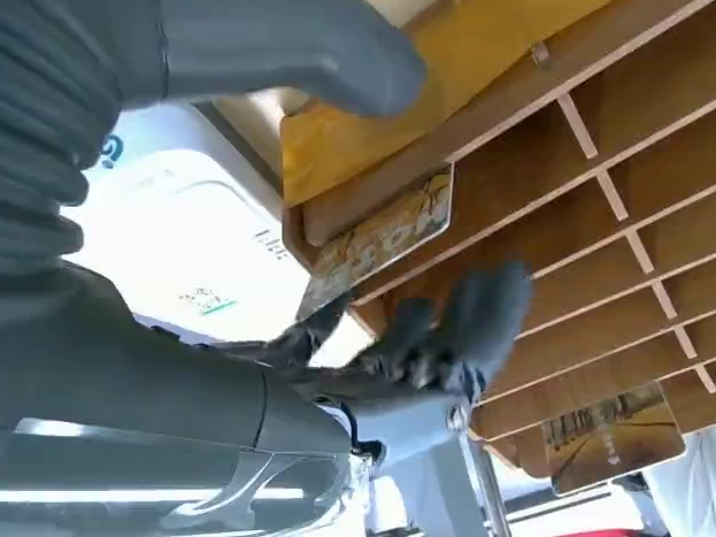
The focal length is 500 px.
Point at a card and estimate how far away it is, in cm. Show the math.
Location: (613, 438)
Endpoints: (549, 459), (673, 416)
Size in pixels = sqrt((673 - 549)^2 + (459 - 416)^2) = 131 px
Real size ≈ 5.1 cm
Distance = focal length * real size / size in pixels = 500 * 5.1 / 131 = 19.5 cm
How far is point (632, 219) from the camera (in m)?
0.157
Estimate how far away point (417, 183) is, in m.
0.150
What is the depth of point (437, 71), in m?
0.158
